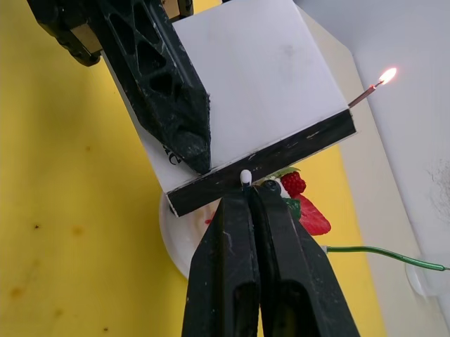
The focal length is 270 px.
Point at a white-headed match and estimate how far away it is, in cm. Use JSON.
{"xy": [245, 176], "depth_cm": 10.8}
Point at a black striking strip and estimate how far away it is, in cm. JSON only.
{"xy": [267, 164], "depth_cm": 11.4}
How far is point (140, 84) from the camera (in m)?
0.097
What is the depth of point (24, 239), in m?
0.155
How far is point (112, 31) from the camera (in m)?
0.097
